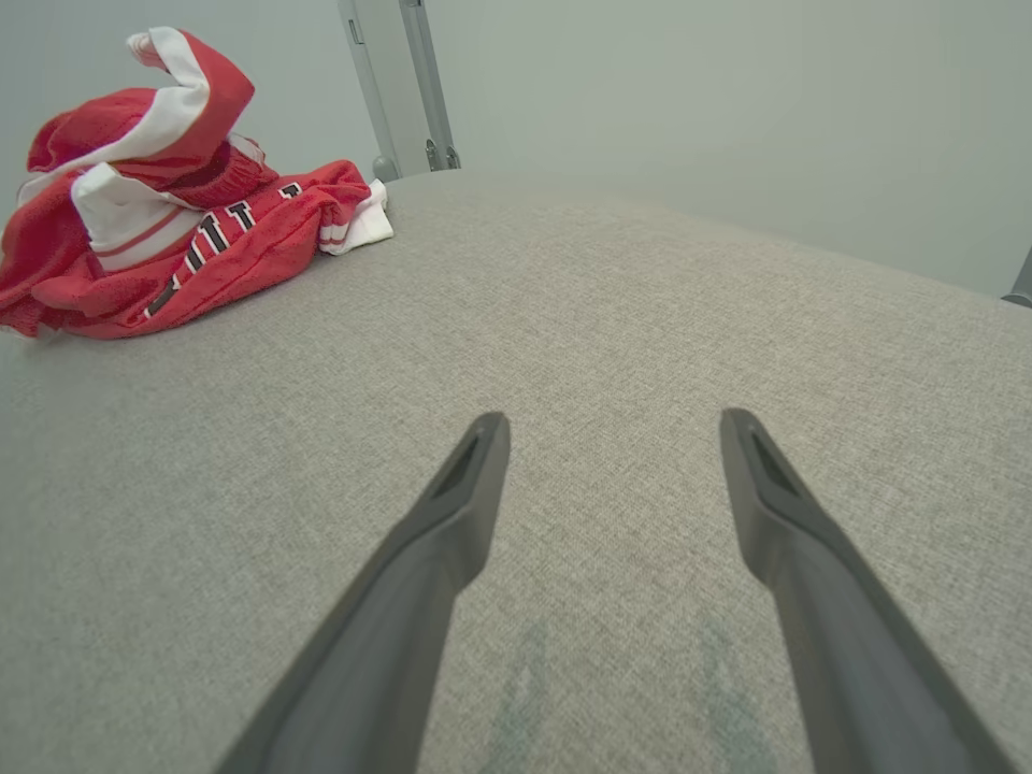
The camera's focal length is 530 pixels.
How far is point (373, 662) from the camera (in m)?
0.060
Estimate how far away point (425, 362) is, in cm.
24.7
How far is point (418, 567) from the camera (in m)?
0.072
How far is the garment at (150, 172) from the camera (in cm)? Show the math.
True span ~ 12.8 cm
Edges: (117, 92), (208, 310)
Apparent span = sqrt((208 - 117)**2 + (310 - 92)**2) = 236 px
Distance from the camera = focal length * true span / apparent span = 530 * 12.8 / 236 = 28.7 cm
